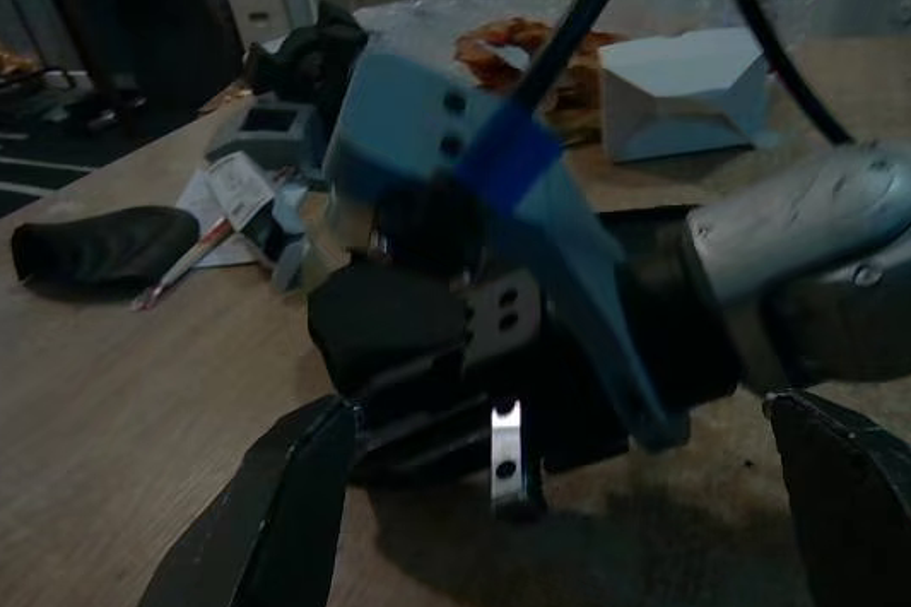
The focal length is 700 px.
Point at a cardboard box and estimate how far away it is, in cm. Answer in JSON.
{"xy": [687, 93], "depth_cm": 42.9}
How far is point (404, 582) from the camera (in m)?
0.212
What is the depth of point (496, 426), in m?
0.193
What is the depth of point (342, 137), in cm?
14.5
